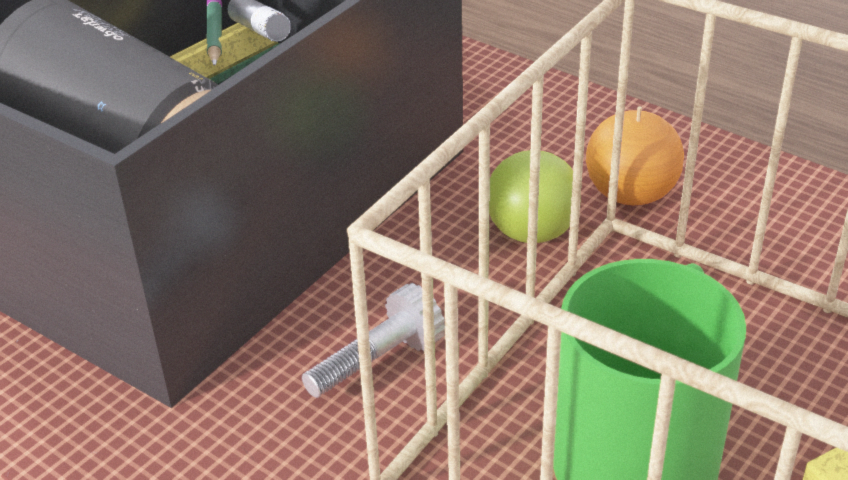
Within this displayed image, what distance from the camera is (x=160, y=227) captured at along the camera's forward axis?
24.46 inches

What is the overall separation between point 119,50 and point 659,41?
2098 mm

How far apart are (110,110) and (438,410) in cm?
24.2

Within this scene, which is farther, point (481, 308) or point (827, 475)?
point (481, 308)

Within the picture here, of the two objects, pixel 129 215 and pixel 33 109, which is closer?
pixel 129 215

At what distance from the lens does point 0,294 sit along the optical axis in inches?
29.07

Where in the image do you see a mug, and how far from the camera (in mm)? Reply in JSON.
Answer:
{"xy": [627, 404], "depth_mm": 558}

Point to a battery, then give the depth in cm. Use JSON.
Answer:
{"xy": [260, 19], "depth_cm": 76.2}

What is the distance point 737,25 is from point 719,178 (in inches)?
76.67

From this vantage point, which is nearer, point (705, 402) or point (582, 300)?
point (705, 402)

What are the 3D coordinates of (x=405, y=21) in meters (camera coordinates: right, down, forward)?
(-0.011, -0.135, 0.746)

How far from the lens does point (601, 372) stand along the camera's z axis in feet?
1.819

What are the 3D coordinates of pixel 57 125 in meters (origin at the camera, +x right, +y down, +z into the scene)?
(-0.204, -0.064, 0.671)

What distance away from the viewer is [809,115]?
7.843 feet

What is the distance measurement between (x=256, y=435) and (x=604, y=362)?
7.70 inches

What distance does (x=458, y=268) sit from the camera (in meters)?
0.493

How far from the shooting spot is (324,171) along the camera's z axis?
73.0cm

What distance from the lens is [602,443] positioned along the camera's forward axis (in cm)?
58.2

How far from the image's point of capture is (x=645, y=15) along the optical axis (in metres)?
2.719
